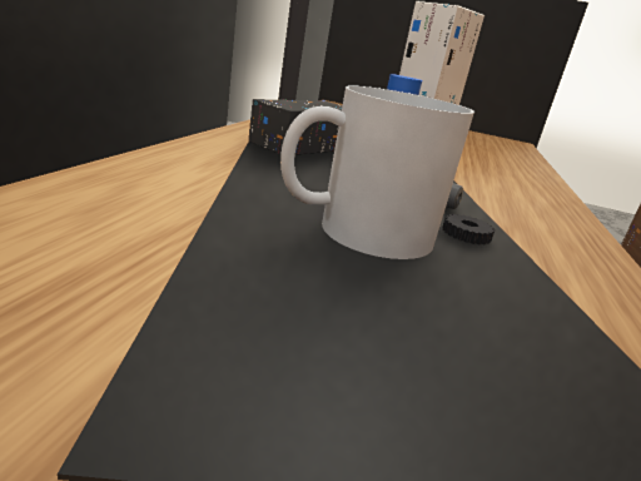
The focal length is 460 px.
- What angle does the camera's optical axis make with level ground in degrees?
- 24 degrees
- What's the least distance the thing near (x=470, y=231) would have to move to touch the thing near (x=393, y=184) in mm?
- 22 millimetres
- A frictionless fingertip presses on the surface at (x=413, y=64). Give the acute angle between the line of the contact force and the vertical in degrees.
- 90 degrees
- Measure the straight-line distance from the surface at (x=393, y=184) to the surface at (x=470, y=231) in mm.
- 110 millimetres
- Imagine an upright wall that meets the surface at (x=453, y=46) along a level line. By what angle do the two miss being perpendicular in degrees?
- 89 degrees
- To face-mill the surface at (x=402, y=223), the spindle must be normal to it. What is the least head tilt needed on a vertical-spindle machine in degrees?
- 89 degrees
